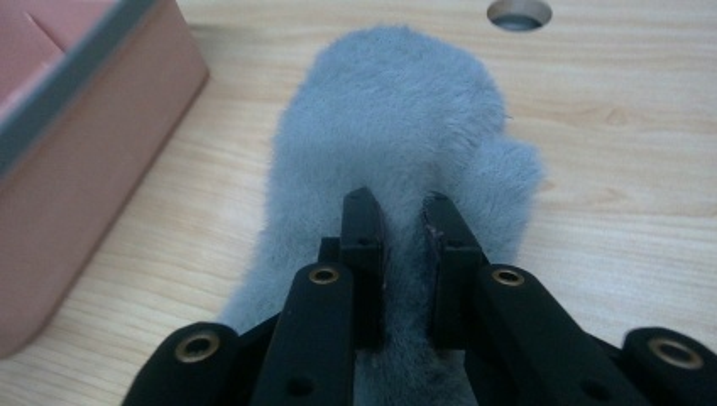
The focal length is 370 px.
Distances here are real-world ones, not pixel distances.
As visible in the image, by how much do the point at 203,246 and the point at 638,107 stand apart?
28.8cm

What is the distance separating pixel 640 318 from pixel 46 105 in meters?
0.304

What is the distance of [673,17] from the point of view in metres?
0.272

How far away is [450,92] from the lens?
0.108 metres

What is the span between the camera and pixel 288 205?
0.099 metres

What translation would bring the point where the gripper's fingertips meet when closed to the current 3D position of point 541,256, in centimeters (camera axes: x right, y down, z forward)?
(8.8, 2.2, 8.1)

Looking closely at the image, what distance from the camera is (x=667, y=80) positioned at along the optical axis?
0.242m

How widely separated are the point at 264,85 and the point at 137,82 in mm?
90

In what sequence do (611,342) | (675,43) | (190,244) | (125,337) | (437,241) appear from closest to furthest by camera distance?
(437,241)
(611,342)
(125,337)
(190,244)
(675,43)

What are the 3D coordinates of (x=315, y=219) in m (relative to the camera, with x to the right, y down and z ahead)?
(-0.011, 0.004, 0.095)

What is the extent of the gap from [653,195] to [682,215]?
0.053 ft

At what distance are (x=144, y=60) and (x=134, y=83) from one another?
0.017 metres

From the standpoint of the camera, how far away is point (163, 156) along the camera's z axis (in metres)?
0.264

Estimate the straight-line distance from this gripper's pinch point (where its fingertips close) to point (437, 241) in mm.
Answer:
35

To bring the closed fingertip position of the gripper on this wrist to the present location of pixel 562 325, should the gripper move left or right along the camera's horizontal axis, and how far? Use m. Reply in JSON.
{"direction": "right", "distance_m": 0.023}

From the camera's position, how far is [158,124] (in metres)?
0.257

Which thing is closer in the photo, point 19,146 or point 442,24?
point 19,146

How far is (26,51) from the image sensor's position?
32.6 cm

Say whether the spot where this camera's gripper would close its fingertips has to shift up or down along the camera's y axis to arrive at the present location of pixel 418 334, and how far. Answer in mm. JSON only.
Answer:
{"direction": "down", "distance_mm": 24}

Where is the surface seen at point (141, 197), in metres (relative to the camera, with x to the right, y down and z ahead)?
(-0.147, -0.004, 0.248)

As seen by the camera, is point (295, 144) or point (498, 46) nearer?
point (295, 144)

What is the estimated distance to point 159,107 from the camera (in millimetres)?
256

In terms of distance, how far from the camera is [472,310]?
72mm

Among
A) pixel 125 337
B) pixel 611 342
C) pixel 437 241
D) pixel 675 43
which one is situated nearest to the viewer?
pixel 437 241

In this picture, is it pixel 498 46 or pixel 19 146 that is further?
pixel 498 46

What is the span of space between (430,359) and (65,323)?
0.222 m

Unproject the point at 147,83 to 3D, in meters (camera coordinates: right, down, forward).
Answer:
(-0.138, -0.078, 0.240)
